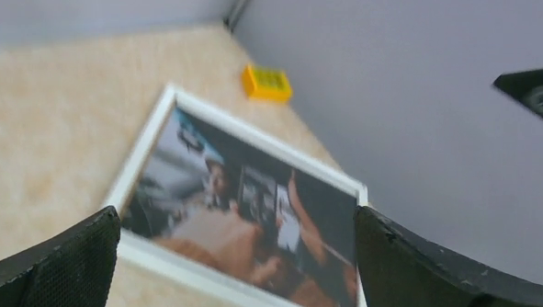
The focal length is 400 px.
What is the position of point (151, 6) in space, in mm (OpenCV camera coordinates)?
(-240, -290, 775)

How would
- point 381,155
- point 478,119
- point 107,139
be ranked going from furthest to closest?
point 381,155, point 478,119, point 107,139

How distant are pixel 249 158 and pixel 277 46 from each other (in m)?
0.341

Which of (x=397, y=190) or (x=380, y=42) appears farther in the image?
(x=397, y=190)

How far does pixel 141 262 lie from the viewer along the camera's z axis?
1.667 ft

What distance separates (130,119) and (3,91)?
0.608 ft

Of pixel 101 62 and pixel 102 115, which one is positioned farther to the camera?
pixel 101 62

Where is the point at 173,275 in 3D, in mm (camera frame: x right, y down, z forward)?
(-133, 164, 521)

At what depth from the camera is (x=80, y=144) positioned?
22.07 inches

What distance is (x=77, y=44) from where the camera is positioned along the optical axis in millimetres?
673

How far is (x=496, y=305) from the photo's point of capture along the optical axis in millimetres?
71

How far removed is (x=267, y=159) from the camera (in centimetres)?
74.7

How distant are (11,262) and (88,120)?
0.561 meters

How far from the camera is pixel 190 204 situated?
23.61 inches

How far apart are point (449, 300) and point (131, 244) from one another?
0.494m

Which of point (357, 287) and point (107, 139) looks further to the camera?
point (357, 287)

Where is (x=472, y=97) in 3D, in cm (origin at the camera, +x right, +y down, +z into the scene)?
(34.8, -9.6, 72.3)

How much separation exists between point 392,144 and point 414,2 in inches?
10.68

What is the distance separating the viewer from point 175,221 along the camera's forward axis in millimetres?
568

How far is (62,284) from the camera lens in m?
0.092

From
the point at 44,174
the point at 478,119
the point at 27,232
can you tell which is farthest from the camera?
the point at 478,119

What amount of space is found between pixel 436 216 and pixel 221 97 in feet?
1.617

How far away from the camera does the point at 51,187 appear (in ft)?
1.646
